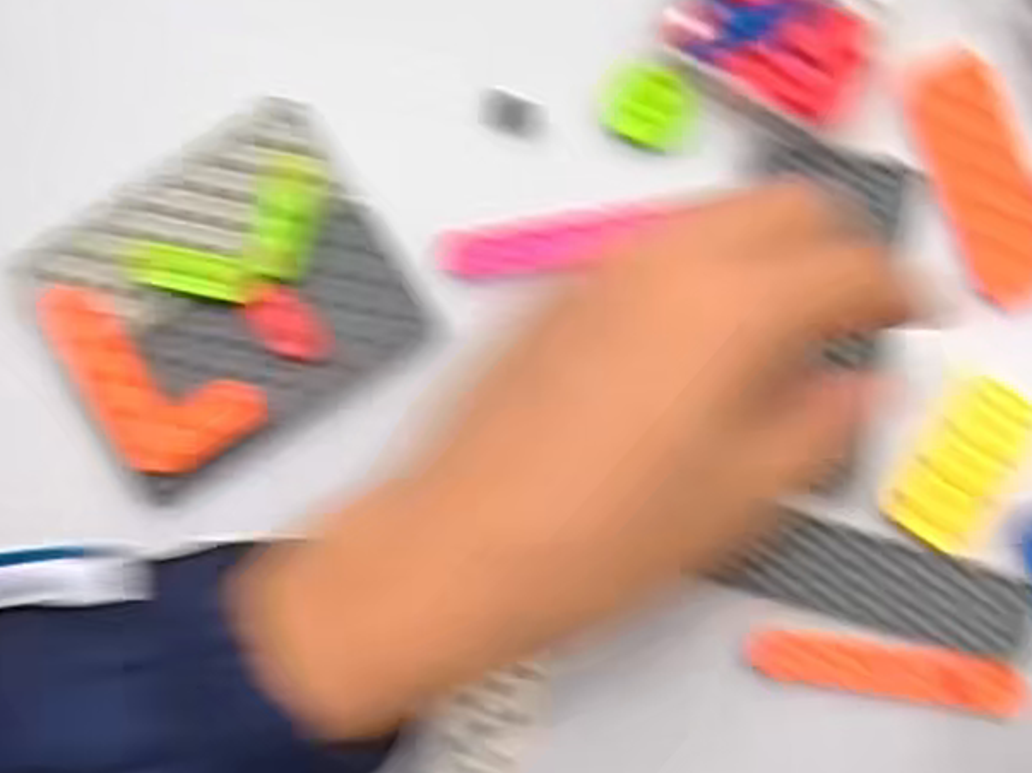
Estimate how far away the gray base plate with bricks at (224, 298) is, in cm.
38.0
